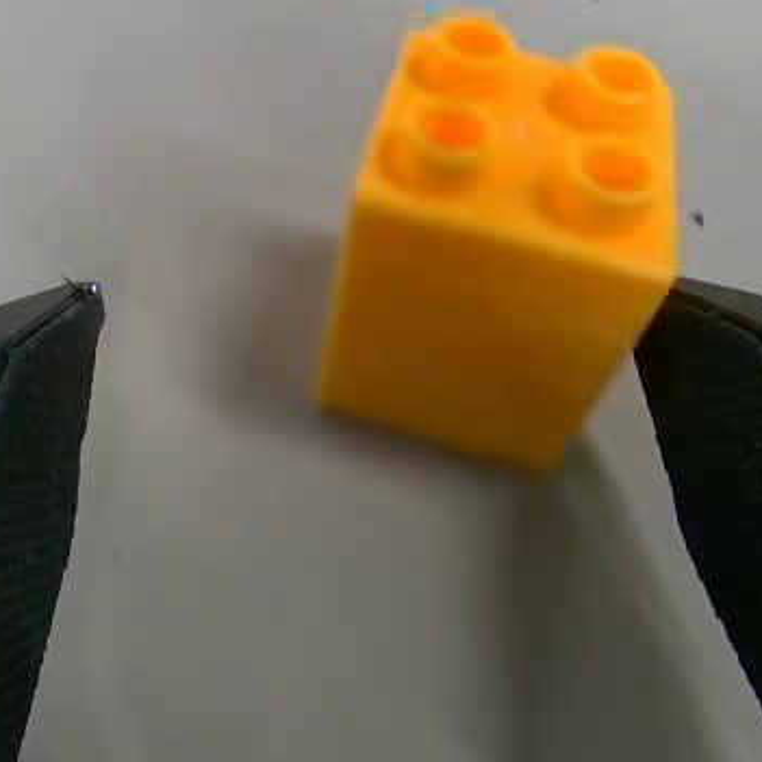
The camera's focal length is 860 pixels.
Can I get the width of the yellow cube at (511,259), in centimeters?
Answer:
About 2.9 centimeters
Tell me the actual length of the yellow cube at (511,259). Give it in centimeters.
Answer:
About 4.4 centimeters
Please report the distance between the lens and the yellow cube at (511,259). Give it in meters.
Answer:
About 0.079 meters
